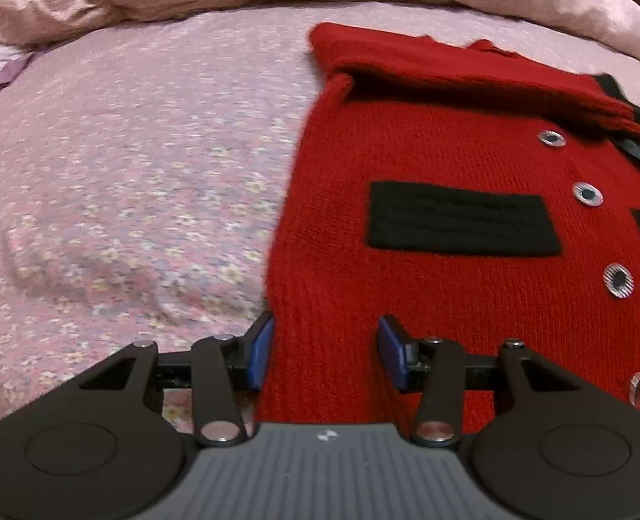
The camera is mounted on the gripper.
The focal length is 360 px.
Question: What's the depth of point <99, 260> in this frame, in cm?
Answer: ~18.2 centimetres

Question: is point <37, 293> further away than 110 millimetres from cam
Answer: yes

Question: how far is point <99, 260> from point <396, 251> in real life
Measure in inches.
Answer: ~6.6 inches

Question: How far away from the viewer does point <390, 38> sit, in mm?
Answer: ~329 millimetres

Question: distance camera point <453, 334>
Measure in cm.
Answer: ~16.4 centimetres

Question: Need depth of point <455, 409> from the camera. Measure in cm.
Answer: ~6.8 centimetres

